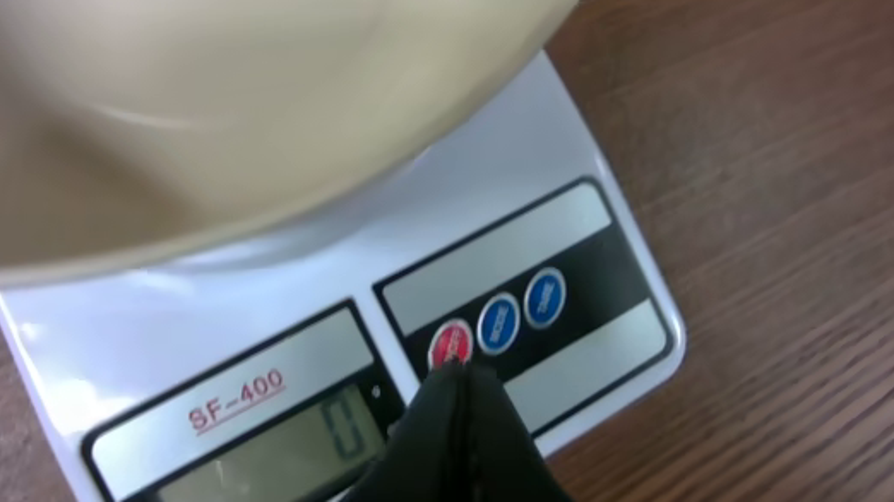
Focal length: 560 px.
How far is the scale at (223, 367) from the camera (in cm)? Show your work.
Actual size: about 15.1 cm
Opposite edges: (60, 464), (631, 217)
Size in pixels = sqrt((631 - 60)^2 + (464 - 217)^2) = 622 px
Distance = focal length * actual size / size in pixels = 560 * 15.1 / 622 = 13.6 cm
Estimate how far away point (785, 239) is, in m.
0.184
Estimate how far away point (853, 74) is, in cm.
20.1
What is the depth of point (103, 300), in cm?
12.9
